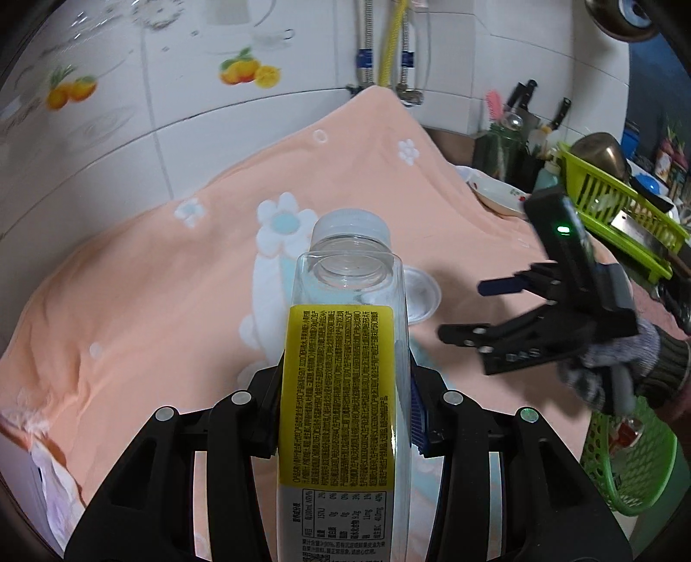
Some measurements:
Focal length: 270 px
how far away is the utensil holder at (x=505, y=147) from the camera in this shot
[mm]
=> 572 millimeters, roughly.
i need the depth for the white plate at (x=496, y=192)
[mm]
=> It's 539 millimeters away.
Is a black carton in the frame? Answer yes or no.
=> No
